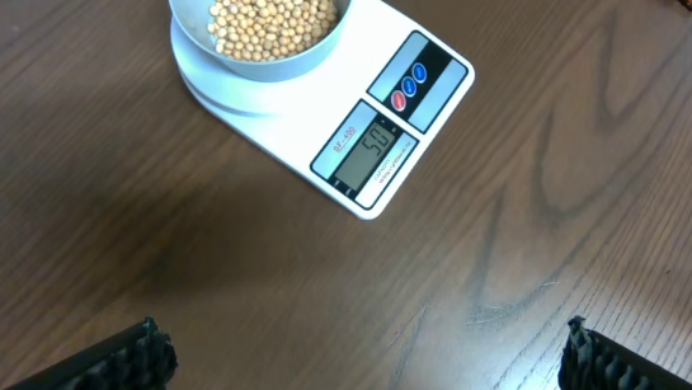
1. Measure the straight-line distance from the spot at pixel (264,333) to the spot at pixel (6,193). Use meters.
0.224 meters
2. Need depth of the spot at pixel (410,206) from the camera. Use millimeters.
314 millimeters
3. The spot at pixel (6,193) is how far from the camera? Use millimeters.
325 millimeters
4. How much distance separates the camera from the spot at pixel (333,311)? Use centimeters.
29.8 centimeters
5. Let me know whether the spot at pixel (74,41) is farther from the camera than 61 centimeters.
No
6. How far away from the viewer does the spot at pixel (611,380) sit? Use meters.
0.073 meters
